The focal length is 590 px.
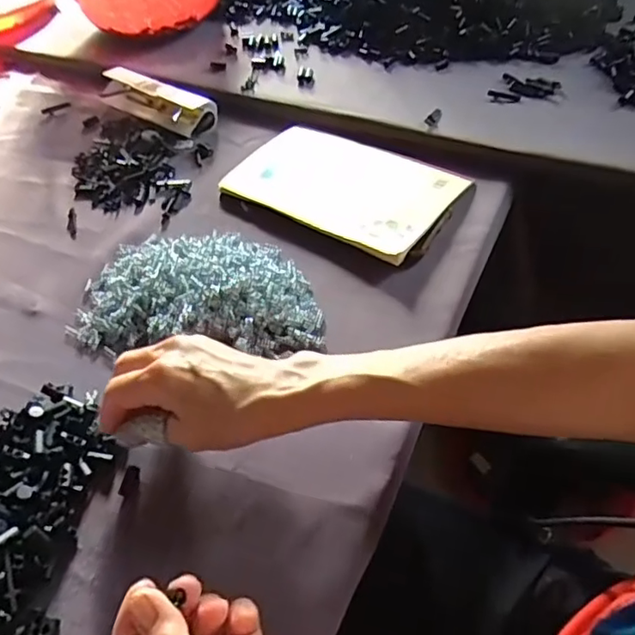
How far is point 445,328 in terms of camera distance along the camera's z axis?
0.462 metres

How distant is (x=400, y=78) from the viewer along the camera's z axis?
0.681 m

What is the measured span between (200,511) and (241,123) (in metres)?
0.451

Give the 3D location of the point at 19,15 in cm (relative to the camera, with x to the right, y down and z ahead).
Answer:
(-45.0, -45.7, 87.4)

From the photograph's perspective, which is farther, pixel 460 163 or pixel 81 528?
pixel 460 163

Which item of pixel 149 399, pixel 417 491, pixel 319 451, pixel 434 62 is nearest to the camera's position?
pixel 149 399

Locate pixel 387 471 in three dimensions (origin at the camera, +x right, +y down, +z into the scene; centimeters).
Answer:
(4.5, 9.9, 38.1)

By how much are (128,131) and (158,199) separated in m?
0.143

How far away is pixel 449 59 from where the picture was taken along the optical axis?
2.280 feet

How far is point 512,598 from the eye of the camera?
0.389 m

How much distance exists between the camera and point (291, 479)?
1.250ft

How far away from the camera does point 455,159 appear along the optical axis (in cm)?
58.9

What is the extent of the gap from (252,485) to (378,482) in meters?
0.081

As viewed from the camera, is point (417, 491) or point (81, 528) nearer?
point (81, 528)

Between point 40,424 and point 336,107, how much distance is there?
44.0 centimetres

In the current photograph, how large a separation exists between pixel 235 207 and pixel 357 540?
339 millimetres

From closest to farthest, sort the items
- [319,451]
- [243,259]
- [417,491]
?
[319,451] → [417,491] → [243,259]

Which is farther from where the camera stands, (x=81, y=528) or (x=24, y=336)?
(x=24, y=336)

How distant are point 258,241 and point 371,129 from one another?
19.3 cm

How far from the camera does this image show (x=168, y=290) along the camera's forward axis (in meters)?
0.478

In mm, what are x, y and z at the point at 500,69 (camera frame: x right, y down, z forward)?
(218, -295, 679)

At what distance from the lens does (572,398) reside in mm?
327

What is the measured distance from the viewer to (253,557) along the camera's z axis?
0.355m
